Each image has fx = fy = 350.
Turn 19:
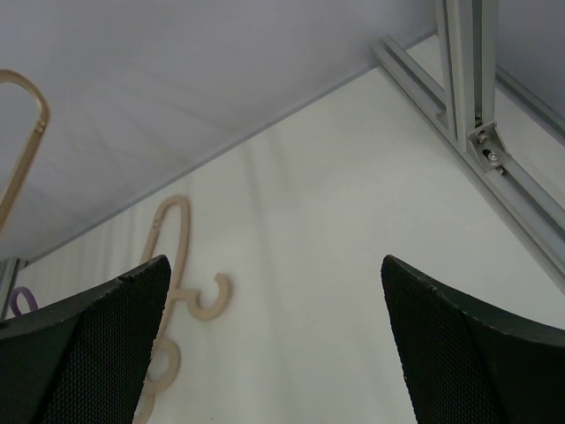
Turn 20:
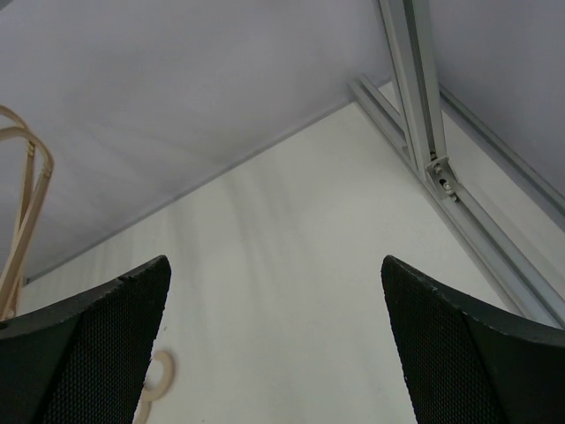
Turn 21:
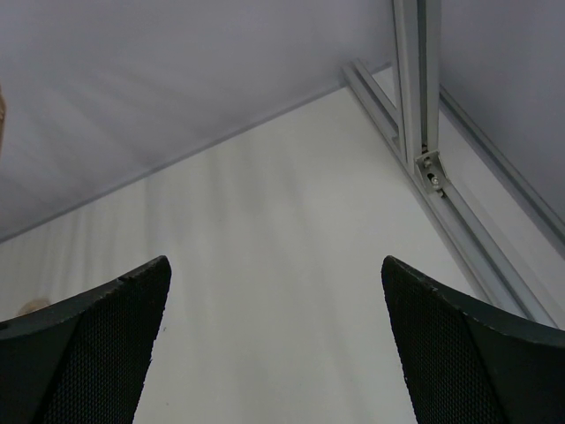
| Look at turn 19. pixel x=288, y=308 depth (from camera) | 497 mm |
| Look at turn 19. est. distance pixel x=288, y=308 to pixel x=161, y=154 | 449 mm |
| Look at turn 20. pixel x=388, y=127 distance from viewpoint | 617 mm |
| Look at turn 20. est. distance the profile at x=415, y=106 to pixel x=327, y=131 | 324 mm |
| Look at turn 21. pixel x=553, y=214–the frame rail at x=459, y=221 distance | 138 mm |
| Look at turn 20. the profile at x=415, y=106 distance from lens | 412 mm |
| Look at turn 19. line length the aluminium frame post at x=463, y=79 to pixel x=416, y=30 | 366 mm |
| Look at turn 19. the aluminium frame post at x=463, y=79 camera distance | 363 mm |
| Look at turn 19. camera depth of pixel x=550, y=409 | 60 mm |
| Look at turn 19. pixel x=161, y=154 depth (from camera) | 740 mm |
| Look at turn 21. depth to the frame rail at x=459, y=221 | 460 mm |
